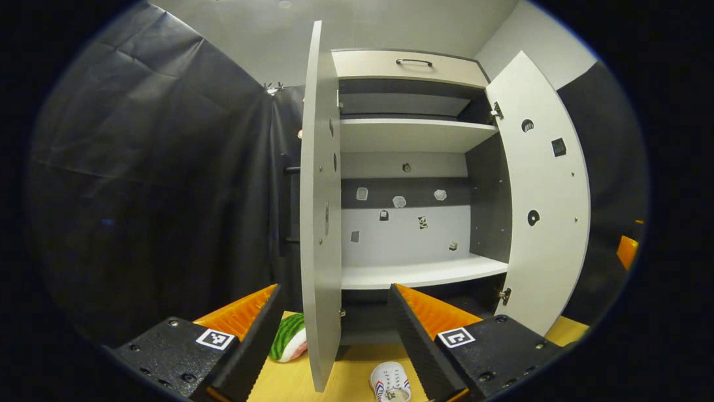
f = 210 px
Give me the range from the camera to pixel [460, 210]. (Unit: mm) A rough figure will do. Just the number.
760
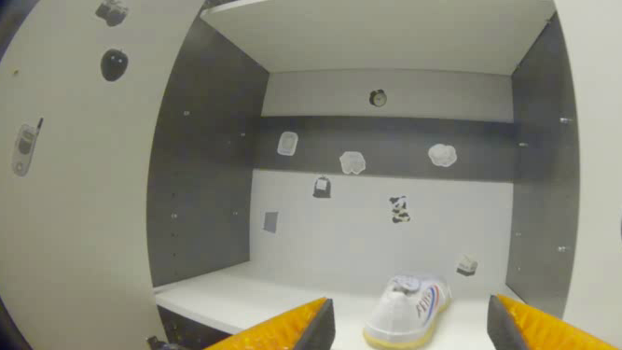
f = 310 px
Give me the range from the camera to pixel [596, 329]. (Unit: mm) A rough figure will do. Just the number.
115
